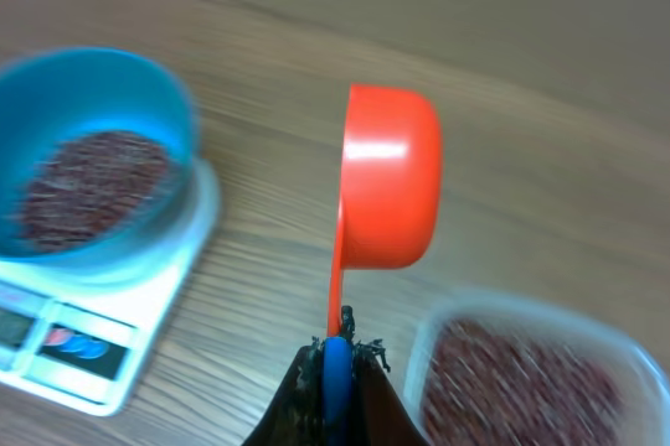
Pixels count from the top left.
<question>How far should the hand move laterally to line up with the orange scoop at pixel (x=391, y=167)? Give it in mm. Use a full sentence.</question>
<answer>The left-right offset of the orange scoop at pixel (x=391, y=167) with respect to the end effector is 11 millimetres right.</answer>
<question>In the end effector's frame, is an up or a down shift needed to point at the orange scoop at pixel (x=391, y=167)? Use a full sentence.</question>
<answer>For pointing at the orange scoop at pixel (x=391, y=167), the required vertical shift in the gripper frame is up.</answer>
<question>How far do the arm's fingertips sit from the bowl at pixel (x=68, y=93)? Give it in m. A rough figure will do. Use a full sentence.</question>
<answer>The gap from the gripper tips to the bowl at pixel (x=68, y=93) is around 0.34 metres.</answer>
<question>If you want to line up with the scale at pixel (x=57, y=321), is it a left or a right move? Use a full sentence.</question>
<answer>Relative to the gripper, the scale at pixel (x=57, y=321) is on the left.</answer>
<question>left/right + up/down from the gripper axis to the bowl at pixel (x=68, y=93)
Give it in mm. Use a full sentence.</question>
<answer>To line the gripper up with the bowl at pixel (x=68, y=93) in its own frame, it should move 221 millimetres left and 32 millimetres up.</answer>
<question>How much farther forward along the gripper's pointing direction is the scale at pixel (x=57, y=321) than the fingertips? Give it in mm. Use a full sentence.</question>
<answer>In the pointing direction, the distance still to close between the jaws and the scale at pixel (x=57, y=321) is 164 millimetres.</answer>
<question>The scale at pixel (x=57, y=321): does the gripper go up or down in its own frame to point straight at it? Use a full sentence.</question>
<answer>For pointing at the scale at pixel (x=57, y=321), the required vertical shift in the gripper frame is down.</answer>
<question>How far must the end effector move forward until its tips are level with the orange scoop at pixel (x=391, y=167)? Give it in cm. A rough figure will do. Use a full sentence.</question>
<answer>The forward offset of the orange scoop at pixel (x=391, y=167) from the gripper's fingertips along the tool axis is 3 centimetres.</answer>
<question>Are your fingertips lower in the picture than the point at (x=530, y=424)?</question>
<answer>No.</answer>
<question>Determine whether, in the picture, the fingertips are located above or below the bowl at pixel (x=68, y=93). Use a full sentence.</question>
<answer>The fingertips appear below the bowl at pixel (x=68, y=93) in the picture.</answer>
